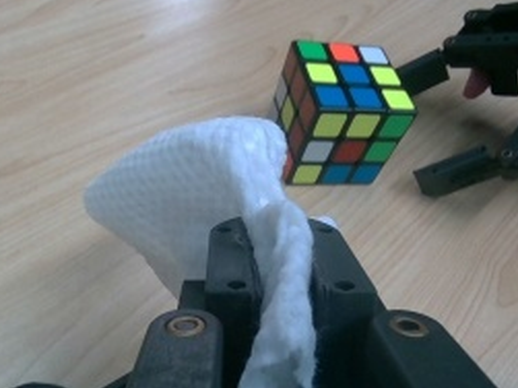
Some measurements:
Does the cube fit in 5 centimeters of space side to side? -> No
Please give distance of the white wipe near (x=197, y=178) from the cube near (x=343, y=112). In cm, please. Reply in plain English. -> I'd say 12.6 centimeters.
